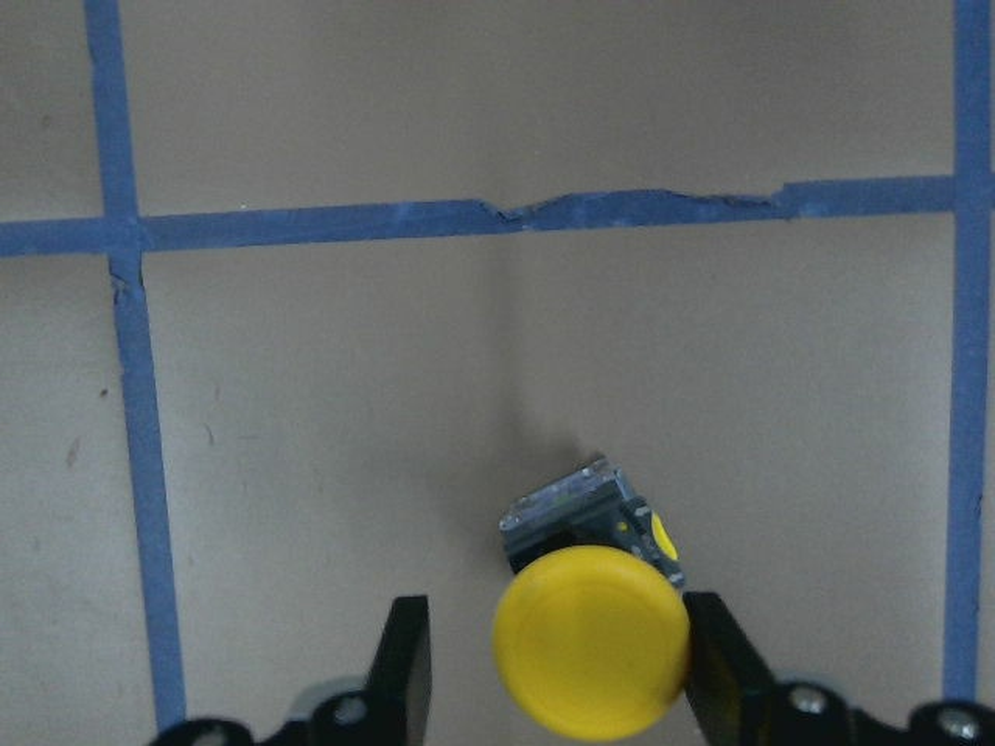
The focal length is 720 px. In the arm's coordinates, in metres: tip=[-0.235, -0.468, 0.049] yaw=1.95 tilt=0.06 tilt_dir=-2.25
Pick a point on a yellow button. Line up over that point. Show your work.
Yellow button: pixel (591, 639)
Going straight down, the gripper lands at: (554, 635)
Gap right in the picture ≈ 0.007 m
Gap up in the picture ≈ 0.004 m
Picture right, in the arm's axes = (cos(yaw), sin(yaw)) = (cos(1.95), sin(1.95)) = (-0.370, 0.929)
Picture up, in the arm's axes = (-sin(yaw), cos(yaw)) = (-0.929, -0.370)
Move = gap right × picture right + gap up × picture up = 0.007 × (-0.370, 0.929) + 0.004 × (-0.929, -0.370) = (-0.006, 0.005) m
Target = tip + move = (-0.235, -0.468) + (-0.006, 0.005) = (-0.241, -0.463) m
Length of the move = √((-0.006)² + 0.005²) = 0.008 m
Lined up before the move (within 0.02 m)? 0.008 < 0.02, so yes
